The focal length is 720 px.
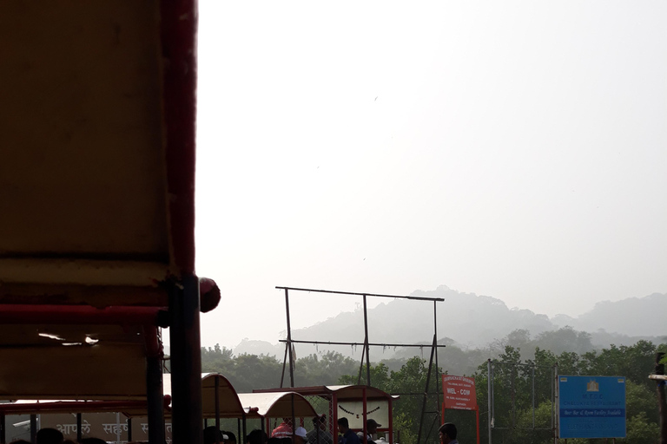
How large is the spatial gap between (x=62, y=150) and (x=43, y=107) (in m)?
0.10

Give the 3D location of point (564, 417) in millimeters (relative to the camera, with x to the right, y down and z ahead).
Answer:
(5436, 4600, 17000)

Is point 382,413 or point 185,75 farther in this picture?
point 382,413

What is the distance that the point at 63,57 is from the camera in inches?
43.5

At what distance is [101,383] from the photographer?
3869mm

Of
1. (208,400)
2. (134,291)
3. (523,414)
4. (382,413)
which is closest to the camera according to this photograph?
(134,291)

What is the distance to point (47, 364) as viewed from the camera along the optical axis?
10.9ft

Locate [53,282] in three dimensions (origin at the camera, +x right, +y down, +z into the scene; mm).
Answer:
(-552, 119, 1427)

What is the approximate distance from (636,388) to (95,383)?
61757mm

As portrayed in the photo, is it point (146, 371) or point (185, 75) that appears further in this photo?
point (146, 371)

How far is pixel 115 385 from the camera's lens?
3.91 meters

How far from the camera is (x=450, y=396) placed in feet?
60.5

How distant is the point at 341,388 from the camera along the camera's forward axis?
13.2m

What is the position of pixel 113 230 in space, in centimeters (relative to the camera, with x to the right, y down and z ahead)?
(-42, 2, 138)

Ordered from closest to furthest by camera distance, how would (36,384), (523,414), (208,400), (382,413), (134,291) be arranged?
1. (134,291)
2. (36,384)
3. (208,400)
4. (382,413)
5. (523,414)

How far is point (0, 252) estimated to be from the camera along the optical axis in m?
1.41

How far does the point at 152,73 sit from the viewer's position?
3.69 ft

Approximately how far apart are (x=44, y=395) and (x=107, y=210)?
3.37 m

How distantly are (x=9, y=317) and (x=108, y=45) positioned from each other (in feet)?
2.48

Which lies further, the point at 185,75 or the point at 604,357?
the point at 604,357

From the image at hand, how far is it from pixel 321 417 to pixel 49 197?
1059 centimetres

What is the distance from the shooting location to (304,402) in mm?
11531

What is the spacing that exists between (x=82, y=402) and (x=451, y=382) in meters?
14.7
